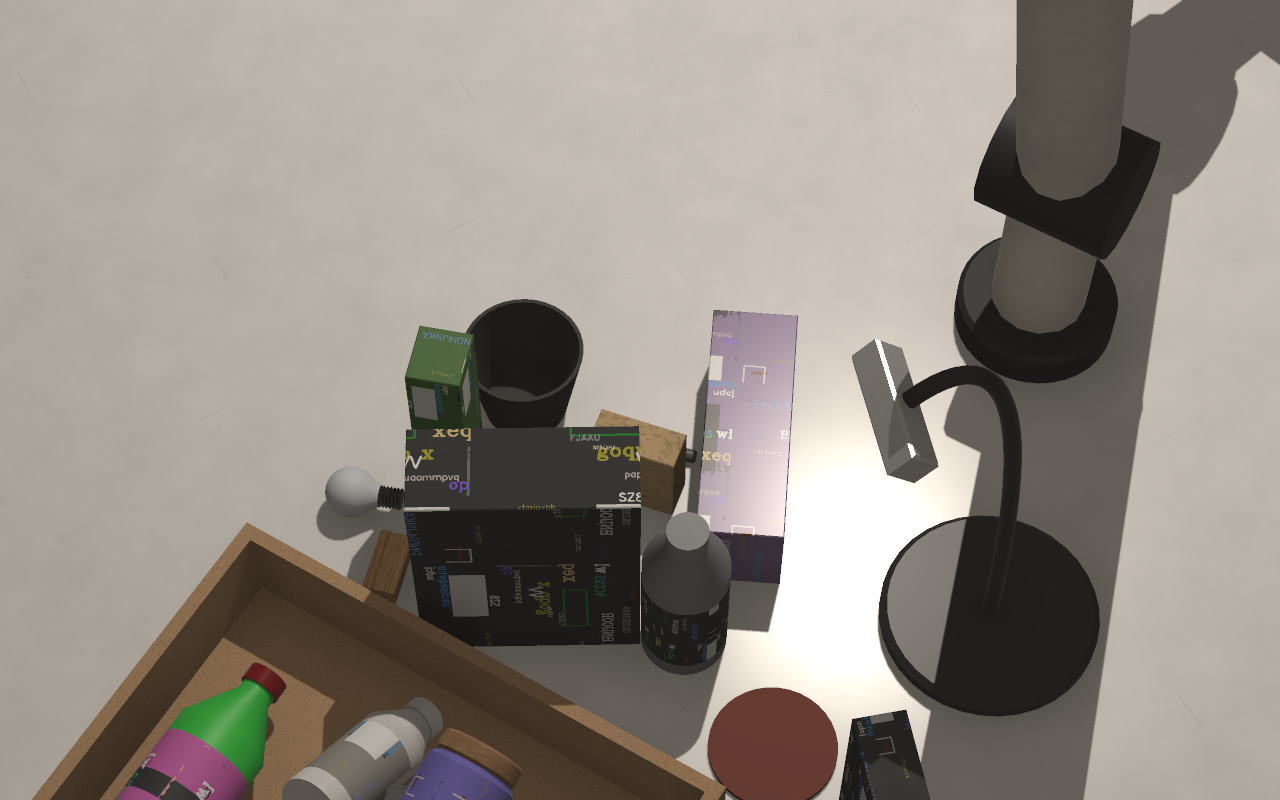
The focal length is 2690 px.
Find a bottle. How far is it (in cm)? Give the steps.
Location: (211, 745)
Opposite edges: (174, 720), (252, 779)
Apparent size = √((252 - 174)² + (779 - 720)²) = 98 px
True size ≈ 6.8 cm
Depth = focal length · true size / apparent size = 2690 · 6.8 / 98 = 186.7 cm
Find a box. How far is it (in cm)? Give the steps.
Location: (526, 533)
Opposite edges: (408, 538), (640, 535)
Apparent size = √((640 - 408)² + (538 - 535)²) = 232 px
True size ≈ 15.8 cm
Depth = focal length · true size / apparent size = 2690 · 15.8 / 232 = 183.2 cm
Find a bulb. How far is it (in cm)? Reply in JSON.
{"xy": [359, 493], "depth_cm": 200.3}
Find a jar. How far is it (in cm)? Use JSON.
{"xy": [463, 771], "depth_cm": 179.0}
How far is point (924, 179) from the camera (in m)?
2.20
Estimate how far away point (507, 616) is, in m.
1.93
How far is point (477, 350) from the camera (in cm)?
204.8
